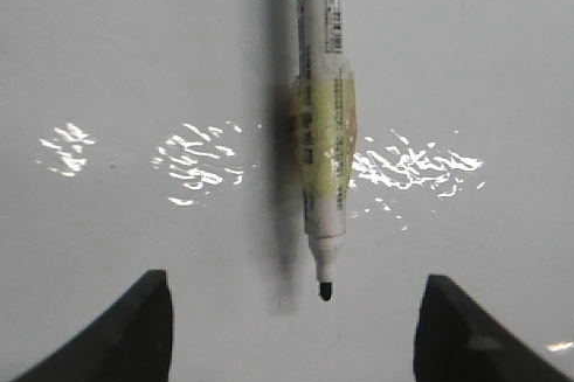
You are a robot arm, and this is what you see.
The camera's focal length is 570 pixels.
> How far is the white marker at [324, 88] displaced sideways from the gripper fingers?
right 1.0 cm
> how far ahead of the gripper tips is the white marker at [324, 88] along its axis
around 9.7 cm
